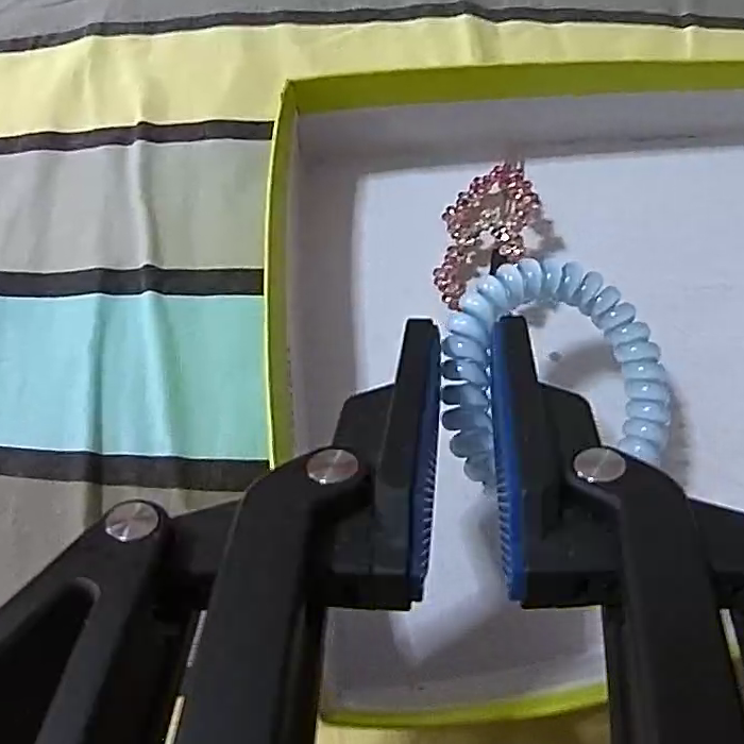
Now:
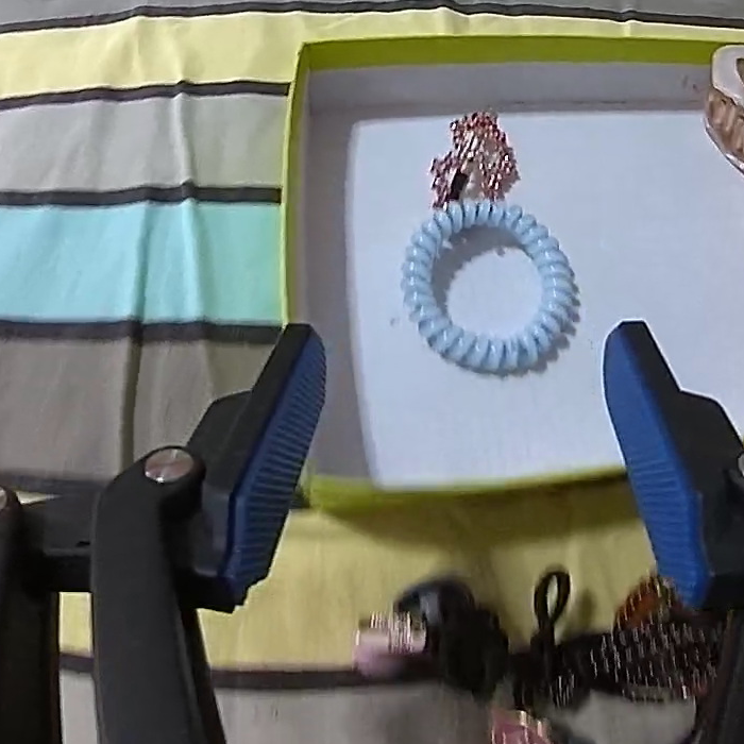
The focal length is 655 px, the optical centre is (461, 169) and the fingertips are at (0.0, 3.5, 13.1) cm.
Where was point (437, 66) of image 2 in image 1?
[458, 103]
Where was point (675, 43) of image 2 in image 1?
out of view
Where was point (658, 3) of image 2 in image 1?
[718, 4]
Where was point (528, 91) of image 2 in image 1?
[575, 127]
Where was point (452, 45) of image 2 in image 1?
[475, 76]
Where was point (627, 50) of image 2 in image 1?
[695, 76]
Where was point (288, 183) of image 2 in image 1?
[271, 266]
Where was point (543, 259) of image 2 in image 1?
[628, 355]
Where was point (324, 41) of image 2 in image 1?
[315, 75]
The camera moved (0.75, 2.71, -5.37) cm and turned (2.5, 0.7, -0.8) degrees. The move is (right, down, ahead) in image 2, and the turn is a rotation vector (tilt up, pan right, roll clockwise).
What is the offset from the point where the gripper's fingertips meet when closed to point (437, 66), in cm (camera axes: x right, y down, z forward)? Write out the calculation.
Same point in image 1: (458, 103)
Lens distortion: small
With the camera's turn undone = (458, 103) rotated by (-2.5, -0.7, 0.8) degrees = (451, 132)
Disparity in y = 132 - 66 = 66 px
Pixels from centre = 132 - 169 = -37 px
Depth = (focal length * move down - pixels from centre * move ahead) / disparity = (655 * 2.71 - (-37) * (-5.37)) / 66 = (1775.05 - 198.69) / 66 = 1576.36 / 66 = 23.9 cm
Right of the camera = (x - centre x) * depth / focal length = (437 - 461) * 23.9 / 655 = -0.9 cm
Down from the camera = (y - centre y) * depth / focal length = (66 - 169) * 23.9 / 655 = -3.8 cm
Offset = (right, down, depth) - fingertips = (-0.9, -3.8, 23.9) - (0.0, 3.5, 13.1) = (-0.9, -7.3, 10.8) cm
Would the fingertips close on that exact spot? no
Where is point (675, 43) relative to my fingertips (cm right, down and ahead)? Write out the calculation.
Same point in image 1: out of view, so can't triangulate
Depth ~ 24.9 cm
Right of the camera ~ 8.6 cm
Down from the camera ~ -5.0 cm
Offset = (right, down, depth) - fingertips = (8.6, -5.0, 24.9) - (0.0, 3.5, 13.1) = (8.6, -8.5, 11.8) cm
Would the fingertips close on that exact spot? no
